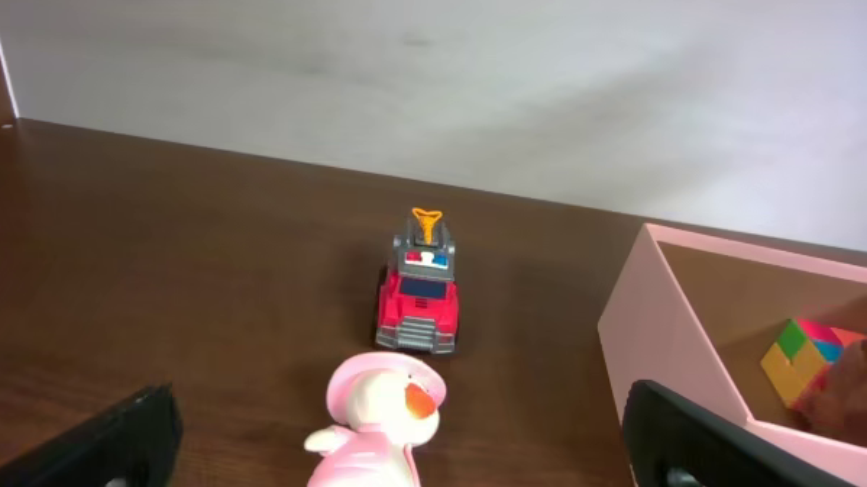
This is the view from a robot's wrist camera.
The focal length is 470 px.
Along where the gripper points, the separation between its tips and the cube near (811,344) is 0.20 m.
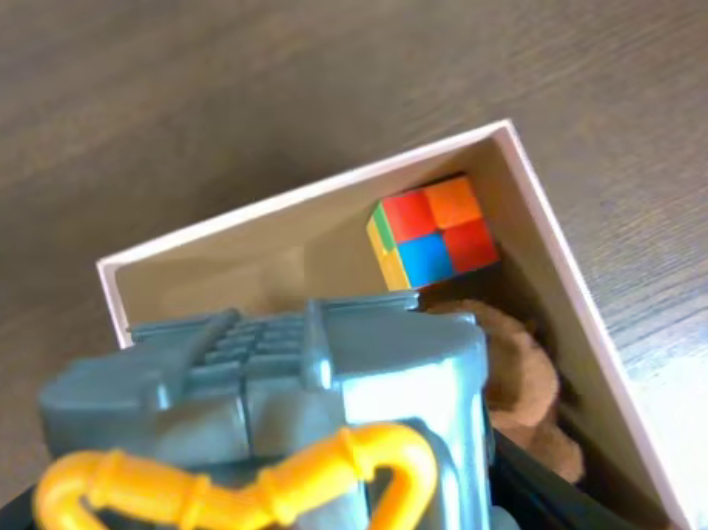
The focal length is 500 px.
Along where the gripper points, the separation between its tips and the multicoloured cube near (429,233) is 0.17 m.
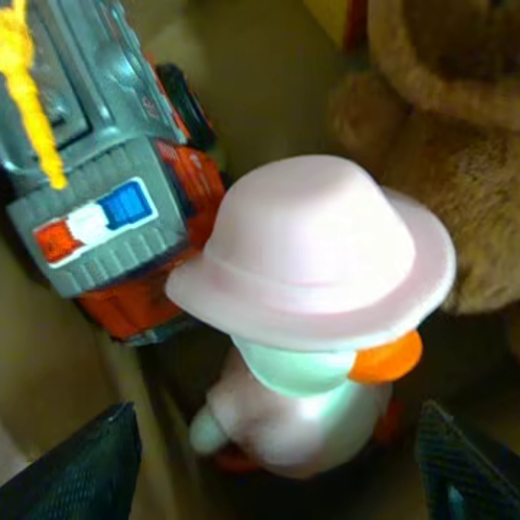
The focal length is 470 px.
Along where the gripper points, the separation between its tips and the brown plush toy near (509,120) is 0.04 m.
